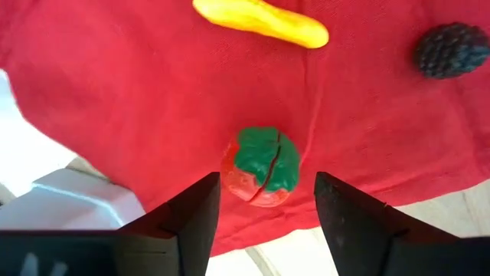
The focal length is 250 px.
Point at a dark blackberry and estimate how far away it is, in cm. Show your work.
Location: (452, 50)
Edges: (446, 23), (456, 76)
Apparent span = sqrt((456 - 446)^2 + (76 - 23)^2) = 54 px
Actual span: about 2.2 cm
Depth = focal length * actual span / apparent span = 250 * 2.2 / 54 = 10.2 cm
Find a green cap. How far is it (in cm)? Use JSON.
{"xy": [260, 166], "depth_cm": 11.7}
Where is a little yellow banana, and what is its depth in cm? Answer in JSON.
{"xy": [261, 22], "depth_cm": 11.5}
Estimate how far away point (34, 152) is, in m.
0.20
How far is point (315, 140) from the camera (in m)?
0.14
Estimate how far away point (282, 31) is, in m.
0.11
